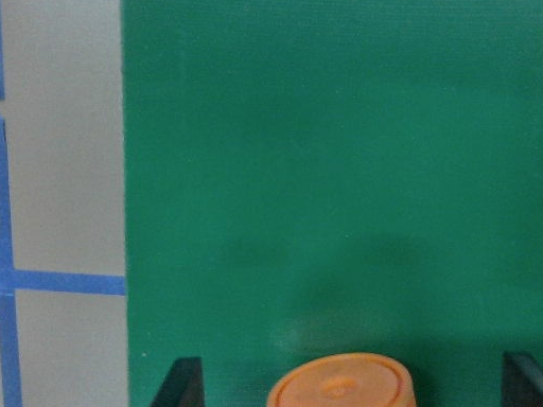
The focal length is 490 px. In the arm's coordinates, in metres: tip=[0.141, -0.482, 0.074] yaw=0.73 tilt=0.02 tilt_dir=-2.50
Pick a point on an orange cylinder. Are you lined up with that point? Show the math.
Orange cylinder: at (354, 397)
Spot straight below the gripper: (347, 349)
Error right in the image ≈ 0.001 m
Error up in the image ≈ -0.008 m
Image right, in the arm's axes = (cos(yaw), sin(yaw)) = (cos(0.73), sin(0.73)) = (0.745, 0.667)
Image up, in the arm's axes = (-sin(yaw), cos(yaw)) = (-0.667, 0.745)
Move = error right × image right + error up × image up = 0.001 × (0.745, 0.667) + (-0.008) × (-0.667, 0.745) = (0.006, -0.005) m
Goal = tip + move = (0.141, -0.482) + (0.006, -0.005) = (0.147, -0.487) m
Distance to move = √(0.006² + (-0.005)²) = 0.008 m
Lined up (within 0.02 m)? 0.008 < 0.02, so yes
